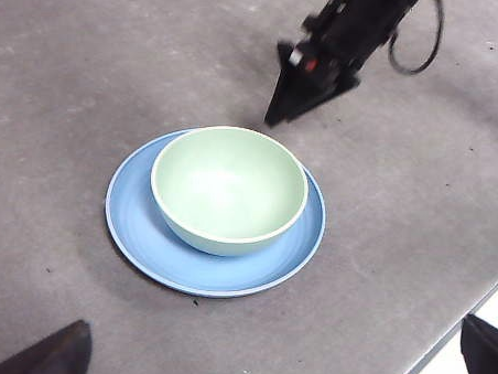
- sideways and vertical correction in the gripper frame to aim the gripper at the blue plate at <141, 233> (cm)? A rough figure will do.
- left: 12 cm; down: 10 cm
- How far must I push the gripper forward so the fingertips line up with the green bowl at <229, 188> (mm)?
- 364 mm
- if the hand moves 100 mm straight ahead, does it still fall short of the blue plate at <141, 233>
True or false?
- true
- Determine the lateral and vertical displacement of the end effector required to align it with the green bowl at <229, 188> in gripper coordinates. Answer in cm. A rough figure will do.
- left: 5 cm; down: 8 cm
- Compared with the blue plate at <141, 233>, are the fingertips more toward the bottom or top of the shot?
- bottom
